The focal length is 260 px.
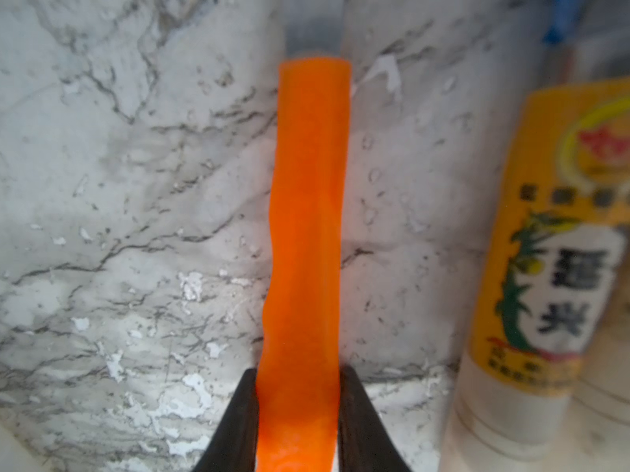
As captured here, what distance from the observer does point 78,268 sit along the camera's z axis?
0.08 m

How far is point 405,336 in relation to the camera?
9.0 centimetres

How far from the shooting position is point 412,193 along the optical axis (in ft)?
0.24

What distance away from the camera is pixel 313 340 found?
0.08 metres

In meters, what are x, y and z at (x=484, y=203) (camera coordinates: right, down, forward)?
(0.044, -0.008, 0.074)

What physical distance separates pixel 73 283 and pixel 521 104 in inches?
5.48

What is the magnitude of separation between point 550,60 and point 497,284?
4.7 cm

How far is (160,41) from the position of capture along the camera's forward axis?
0.06 meters

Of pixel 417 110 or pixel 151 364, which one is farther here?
pixel 151 364

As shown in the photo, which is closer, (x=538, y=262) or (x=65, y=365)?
(x=538, y=262)

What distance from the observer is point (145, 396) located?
0.10 meters

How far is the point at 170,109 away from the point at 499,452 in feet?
0.41

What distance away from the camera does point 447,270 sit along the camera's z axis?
0.08 m

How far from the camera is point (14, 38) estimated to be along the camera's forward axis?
0.191ft

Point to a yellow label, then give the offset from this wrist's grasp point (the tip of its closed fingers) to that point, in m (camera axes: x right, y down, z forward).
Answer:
(559, 245), offset (0.057, -0.048, -0.037)

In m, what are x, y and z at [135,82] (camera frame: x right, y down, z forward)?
(-0.045, -0.036, 0.062)

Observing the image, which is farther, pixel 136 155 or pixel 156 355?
pixel 156 355

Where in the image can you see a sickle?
[304,203]

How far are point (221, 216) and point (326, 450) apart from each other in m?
0.08
